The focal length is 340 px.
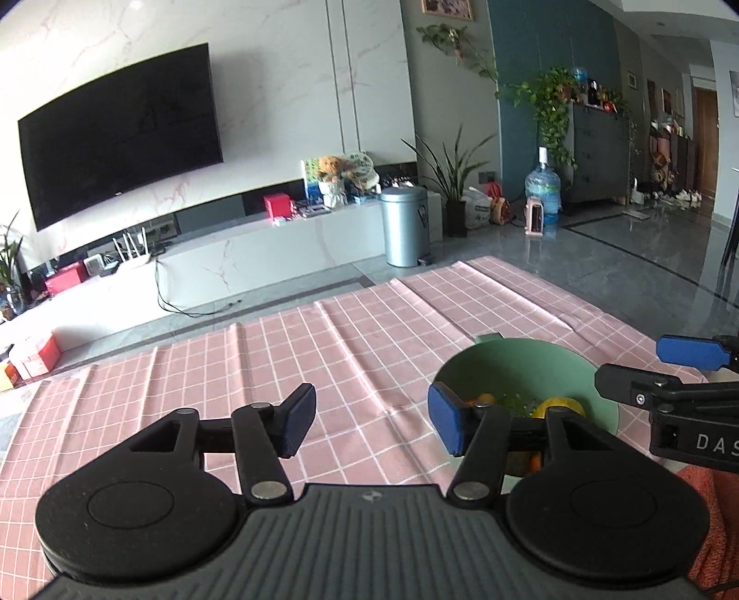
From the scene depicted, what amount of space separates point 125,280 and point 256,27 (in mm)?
1559

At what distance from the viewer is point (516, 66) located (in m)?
2.053

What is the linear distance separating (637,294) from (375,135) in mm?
1745

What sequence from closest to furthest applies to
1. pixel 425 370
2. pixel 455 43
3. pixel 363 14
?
pixel 425 370
pixel 363 14
pixel 455 43

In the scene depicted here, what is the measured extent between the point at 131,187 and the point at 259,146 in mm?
749

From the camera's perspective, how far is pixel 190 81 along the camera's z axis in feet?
4.268

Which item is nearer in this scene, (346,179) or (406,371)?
(406,371)

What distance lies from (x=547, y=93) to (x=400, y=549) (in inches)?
118.20

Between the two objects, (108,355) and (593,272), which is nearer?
(108,355)

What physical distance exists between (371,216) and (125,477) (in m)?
1.915

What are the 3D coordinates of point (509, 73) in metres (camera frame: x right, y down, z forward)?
(1.077, -1.830, 2.060)

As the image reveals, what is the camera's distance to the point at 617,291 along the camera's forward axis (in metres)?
1.387

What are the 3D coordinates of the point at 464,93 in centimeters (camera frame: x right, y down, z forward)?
(66.2, -152.7, 204.0)

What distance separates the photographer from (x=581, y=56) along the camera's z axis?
220.9 centimetres

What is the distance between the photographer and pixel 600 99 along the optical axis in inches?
92.95

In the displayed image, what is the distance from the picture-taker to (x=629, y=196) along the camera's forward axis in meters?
2.854

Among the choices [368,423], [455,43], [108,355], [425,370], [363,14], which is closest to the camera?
[368,423]

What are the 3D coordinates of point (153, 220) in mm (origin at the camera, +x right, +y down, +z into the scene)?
(-1229, -497, 1618)

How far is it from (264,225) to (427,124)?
1.261 m

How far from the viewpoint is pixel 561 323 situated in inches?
20.92

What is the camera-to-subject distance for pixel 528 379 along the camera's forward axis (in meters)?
0.387

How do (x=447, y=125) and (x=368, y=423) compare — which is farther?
(x=447, y=125)

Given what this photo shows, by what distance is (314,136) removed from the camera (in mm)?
1808
